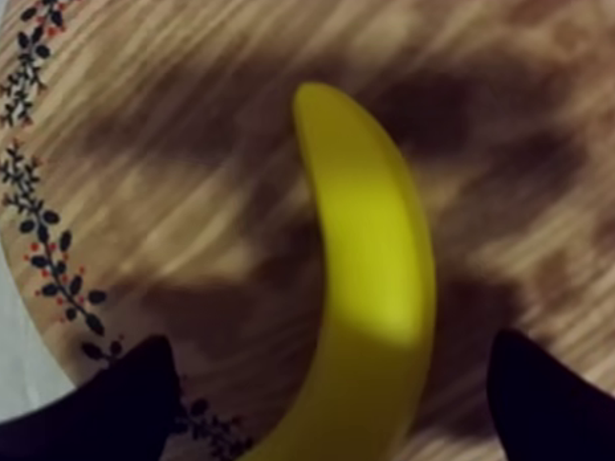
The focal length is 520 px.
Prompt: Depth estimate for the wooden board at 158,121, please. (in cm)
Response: 16.4 cm.

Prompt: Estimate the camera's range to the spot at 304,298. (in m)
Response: 0.162 m.

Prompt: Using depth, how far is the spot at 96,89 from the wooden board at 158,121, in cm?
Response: 2.8 cm.

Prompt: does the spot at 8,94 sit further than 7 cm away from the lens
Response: Yes.

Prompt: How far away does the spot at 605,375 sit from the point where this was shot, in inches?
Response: 5.8 in.

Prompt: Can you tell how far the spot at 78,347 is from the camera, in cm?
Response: 16.7 cm.

